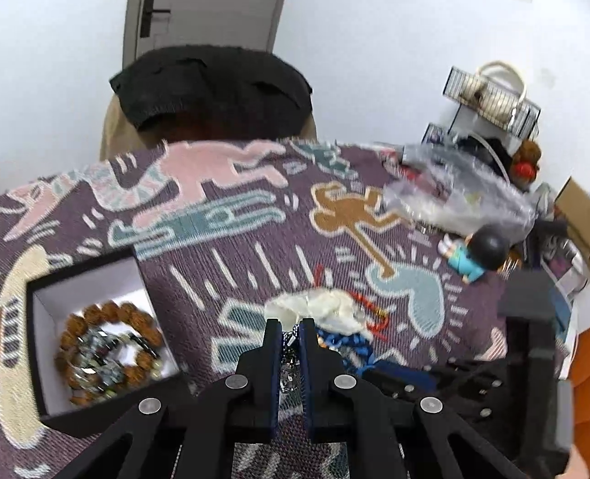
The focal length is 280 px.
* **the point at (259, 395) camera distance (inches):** 2.9
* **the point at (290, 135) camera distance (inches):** 24.6
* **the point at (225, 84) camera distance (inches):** 21.9
